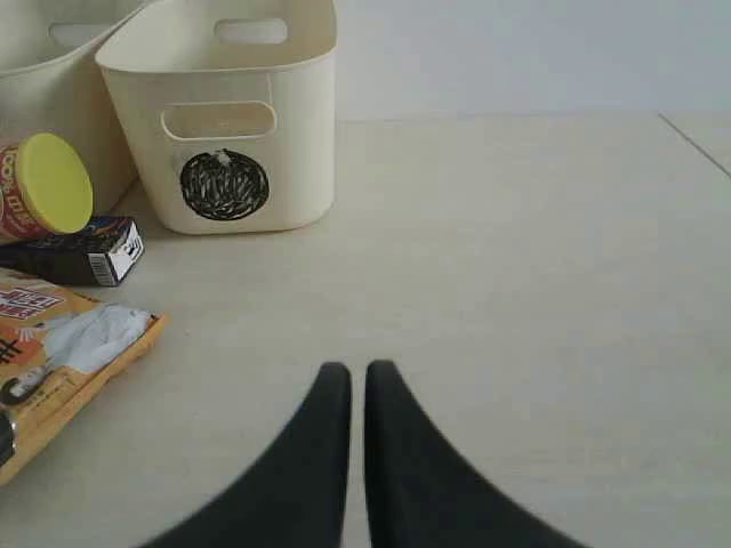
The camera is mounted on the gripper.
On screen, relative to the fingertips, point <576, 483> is lower.
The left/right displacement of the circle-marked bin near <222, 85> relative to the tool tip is 9.3 centimetres left.
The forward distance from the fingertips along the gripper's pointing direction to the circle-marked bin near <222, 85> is 30.1 centimetres.
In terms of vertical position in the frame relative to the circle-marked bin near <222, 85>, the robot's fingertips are further down.
